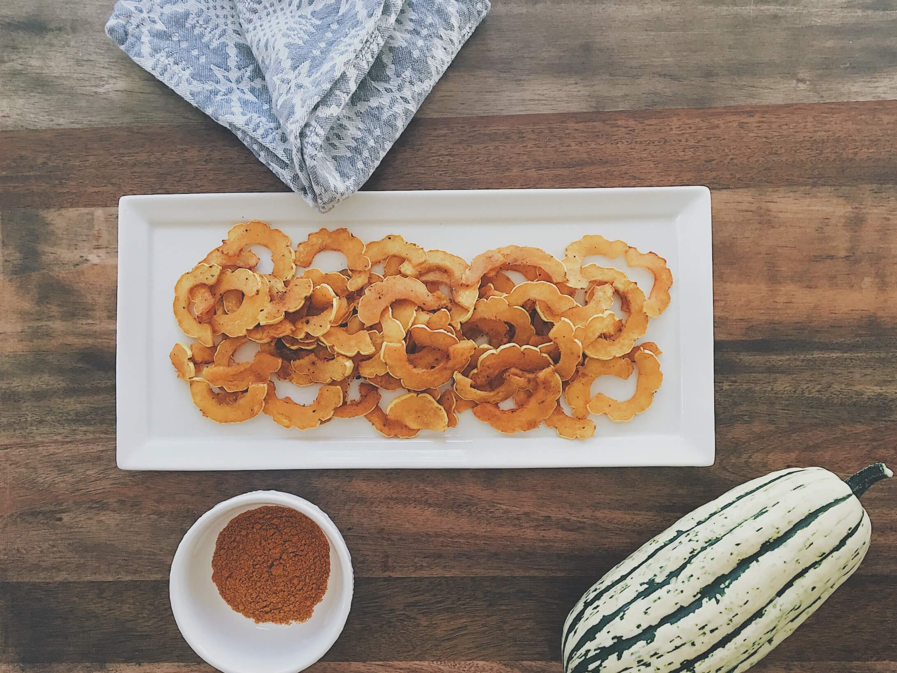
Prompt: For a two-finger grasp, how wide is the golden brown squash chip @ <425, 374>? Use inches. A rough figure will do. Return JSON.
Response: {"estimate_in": 2}

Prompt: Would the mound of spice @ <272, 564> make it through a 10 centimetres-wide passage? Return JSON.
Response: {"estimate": true}

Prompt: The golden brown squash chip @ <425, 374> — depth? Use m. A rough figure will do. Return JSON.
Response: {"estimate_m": 0.46}

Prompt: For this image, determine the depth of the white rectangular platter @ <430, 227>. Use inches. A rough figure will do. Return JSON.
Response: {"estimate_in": 19}

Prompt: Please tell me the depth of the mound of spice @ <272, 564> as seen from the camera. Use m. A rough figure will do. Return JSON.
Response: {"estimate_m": 0.47}

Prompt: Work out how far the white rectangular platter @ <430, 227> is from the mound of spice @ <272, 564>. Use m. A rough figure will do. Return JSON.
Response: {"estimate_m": 0.22}

